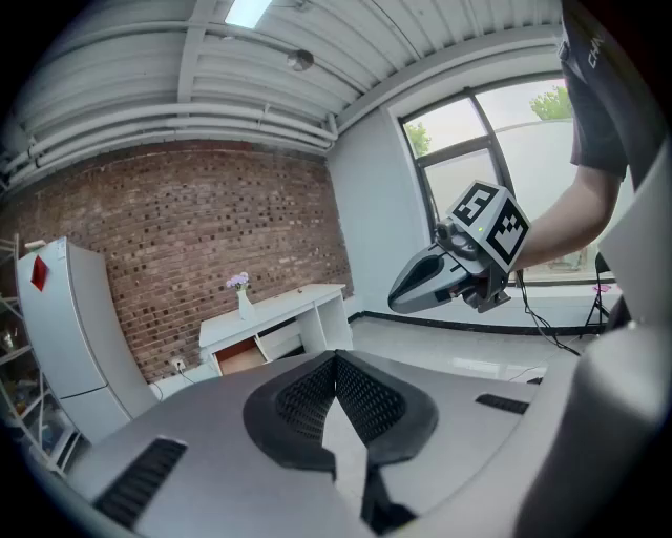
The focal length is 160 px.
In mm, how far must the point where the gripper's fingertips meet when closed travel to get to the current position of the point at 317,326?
1356

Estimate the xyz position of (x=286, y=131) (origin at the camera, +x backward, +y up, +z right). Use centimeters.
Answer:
(-145.8, 159.0, -57.2)

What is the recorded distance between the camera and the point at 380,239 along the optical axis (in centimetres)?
196.3

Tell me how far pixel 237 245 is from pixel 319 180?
4.834 feet

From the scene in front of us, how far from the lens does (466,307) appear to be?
1397 millimetres

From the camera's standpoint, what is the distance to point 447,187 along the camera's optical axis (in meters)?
1.520

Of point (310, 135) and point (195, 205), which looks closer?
point (195, 205)

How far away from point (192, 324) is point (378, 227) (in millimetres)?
2255

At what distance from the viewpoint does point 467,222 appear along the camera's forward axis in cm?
14.9

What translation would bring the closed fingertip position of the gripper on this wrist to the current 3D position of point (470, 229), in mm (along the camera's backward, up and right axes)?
(-33, 97, 142)

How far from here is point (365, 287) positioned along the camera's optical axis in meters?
2.317

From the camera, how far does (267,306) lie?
1.323 metres

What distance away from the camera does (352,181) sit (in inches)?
79.97

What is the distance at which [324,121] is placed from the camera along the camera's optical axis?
1784 mm

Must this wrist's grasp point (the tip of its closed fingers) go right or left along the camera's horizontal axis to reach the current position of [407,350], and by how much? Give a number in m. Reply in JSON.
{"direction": "right", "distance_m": 0.717}

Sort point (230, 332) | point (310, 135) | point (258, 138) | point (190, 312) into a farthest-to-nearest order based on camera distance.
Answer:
point (310, 135), point (258, 138), point (190, 312), point (230, 332)

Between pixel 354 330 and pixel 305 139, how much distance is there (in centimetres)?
257.4

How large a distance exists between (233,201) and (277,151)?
92.5 centimetres

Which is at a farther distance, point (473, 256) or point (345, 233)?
point (345, 233)

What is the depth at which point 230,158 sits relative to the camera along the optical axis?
1.334 m

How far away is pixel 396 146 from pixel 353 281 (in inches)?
75.34

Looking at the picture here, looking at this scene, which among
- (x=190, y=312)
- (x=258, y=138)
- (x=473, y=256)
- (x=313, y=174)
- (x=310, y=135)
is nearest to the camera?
(x=473, y=256)

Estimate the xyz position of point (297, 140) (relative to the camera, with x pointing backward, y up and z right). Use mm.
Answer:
(-1694, 1665, -489)

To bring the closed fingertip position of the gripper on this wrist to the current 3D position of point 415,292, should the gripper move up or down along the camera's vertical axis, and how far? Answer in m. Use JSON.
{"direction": "up", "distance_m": 0.024}

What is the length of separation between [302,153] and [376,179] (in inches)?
44.29

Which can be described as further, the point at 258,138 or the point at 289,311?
the point at 258,138

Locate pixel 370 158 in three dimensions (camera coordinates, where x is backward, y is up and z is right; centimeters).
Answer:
(-175.5, 140.9, 43.8)
